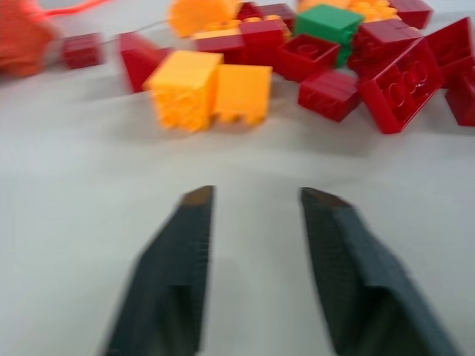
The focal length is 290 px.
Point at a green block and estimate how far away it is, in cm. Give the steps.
Position in the image: (326, 24)
Endpoints: (295, 22), (351, 41)
Apparent size = √((351 − 295)² + (41 − 22)²) = 59 px
Real size ≈ 4.3 cm
Distance from the camera = focal length × real size ÷ apparent size = 290 × 4.3 ÷ 59 = 21.1 cm
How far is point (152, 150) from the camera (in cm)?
17.1
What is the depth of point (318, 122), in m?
0.181
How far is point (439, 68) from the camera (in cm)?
17.9
